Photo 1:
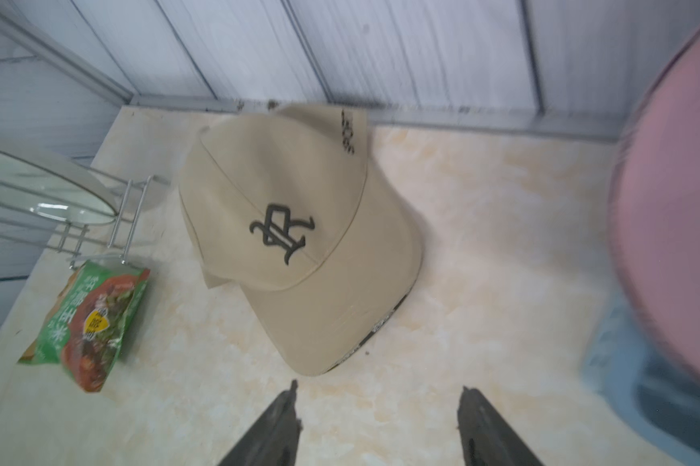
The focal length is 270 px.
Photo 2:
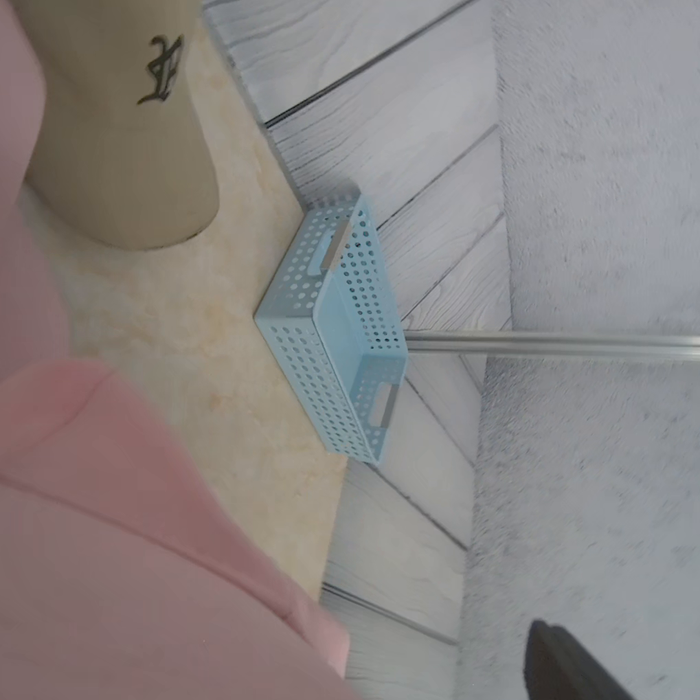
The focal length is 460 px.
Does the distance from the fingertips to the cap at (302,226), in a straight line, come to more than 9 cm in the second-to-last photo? Yes
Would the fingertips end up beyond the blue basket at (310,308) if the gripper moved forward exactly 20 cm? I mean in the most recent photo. No
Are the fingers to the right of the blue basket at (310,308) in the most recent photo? Yes
